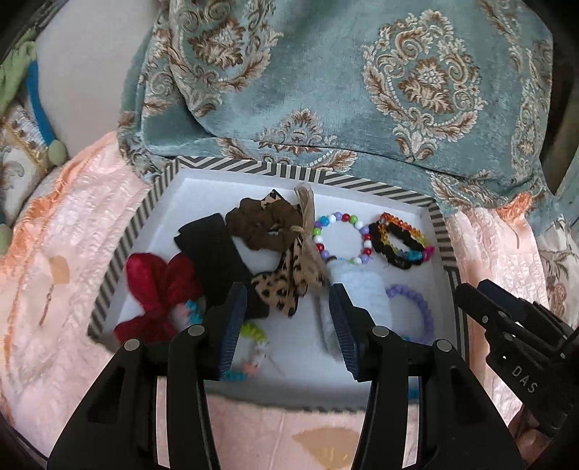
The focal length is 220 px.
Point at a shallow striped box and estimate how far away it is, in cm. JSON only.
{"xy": [253, 170], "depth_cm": 24.6}
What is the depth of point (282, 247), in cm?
19.0
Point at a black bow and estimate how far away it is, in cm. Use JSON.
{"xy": [214, 253], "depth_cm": 17.5}
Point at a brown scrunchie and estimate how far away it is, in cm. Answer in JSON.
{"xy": [264, 228], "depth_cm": 20.2}
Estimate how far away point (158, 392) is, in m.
0.13
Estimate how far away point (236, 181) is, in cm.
25.9
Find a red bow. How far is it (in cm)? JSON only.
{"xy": [156, 289], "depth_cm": 15.3}
